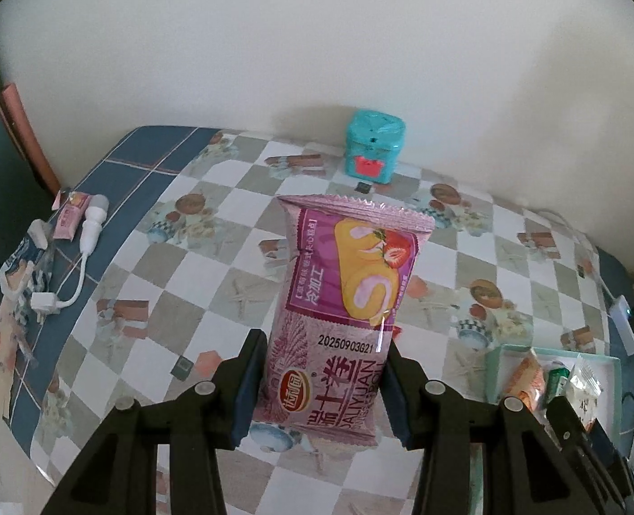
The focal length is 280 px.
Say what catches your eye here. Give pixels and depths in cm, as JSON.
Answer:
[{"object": "purple Swiss-roll snack pack", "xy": [344, 298], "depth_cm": 8.9}, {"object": "checkered table", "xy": [173, 307], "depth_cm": 28.5}, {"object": "teal cube-shaped box", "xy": [374, 150], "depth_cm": 34.6}]

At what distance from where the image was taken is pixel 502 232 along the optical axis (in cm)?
36.0

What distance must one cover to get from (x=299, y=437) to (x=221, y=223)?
0.276m

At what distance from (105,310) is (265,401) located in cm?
31.1

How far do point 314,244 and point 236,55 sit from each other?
1.473 ft

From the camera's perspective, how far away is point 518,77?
24.1 cm

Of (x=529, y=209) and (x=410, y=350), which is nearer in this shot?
(x=410, y=350)

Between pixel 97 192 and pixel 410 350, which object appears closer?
pixel 410 350

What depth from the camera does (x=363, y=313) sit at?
90mm

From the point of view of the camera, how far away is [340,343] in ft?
0.293

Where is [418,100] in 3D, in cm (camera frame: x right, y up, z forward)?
(14.9, 23.2, 34.0)

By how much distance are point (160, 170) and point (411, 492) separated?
23.15 inches

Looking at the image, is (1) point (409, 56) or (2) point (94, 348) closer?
(2) point (94, 348)

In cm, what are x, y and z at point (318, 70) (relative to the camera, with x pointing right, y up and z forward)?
(0.2, 28.6, 35.1)

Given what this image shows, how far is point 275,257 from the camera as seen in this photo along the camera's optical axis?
1.072 ft

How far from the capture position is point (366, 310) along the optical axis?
90 millimetres

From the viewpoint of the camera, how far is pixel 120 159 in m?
0.454

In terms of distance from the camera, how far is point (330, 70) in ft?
1.136
